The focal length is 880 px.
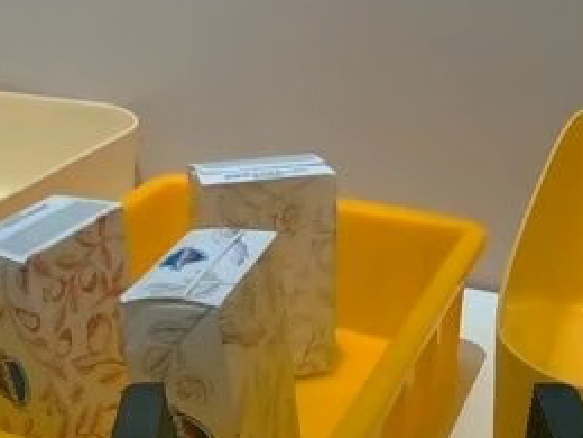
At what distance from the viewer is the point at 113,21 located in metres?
0.562

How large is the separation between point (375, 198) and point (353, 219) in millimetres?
100

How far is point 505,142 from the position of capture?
49.1 centimetres

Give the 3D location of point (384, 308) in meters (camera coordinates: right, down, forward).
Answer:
(0.047, 0.045, 0.444)

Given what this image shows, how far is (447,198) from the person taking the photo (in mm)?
516

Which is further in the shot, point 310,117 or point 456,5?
point 310,117

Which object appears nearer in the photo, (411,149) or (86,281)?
(86,281)

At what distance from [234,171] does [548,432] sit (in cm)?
24.5

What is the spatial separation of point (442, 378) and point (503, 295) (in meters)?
0.155

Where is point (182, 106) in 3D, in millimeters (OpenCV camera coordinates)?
(-69, -71, 565)

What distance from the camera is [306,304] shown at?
1.319 feet

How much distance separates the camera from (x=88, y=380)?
1.087 feet

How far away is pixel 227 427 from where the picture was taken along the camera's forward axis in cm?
28.0

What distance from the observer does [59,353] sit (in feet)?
1.040

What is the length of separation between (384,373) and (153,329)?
0.079m

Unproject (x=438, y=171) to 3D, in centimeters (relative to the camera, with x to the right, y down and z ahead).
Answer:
(8.5, -2.7, 51.3)

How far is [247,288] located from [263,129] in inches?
10.81

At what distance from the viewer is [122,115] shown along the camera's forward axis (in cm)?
57.1

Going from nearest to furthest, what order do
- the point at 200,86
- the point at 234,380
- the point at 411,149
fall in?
the point at 234,380 → the point at 411,149 → the point at 200,86

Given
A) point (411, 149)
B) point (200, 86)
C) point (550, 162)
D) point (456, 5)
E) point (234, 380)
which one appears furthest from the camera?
point (200, 86)

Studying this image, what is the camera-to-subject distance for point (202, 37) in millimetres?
541

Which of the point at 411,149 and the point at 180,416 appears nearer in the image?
the point at 180,416

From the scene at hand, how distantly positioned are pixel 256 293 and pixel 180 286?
1.15 inches
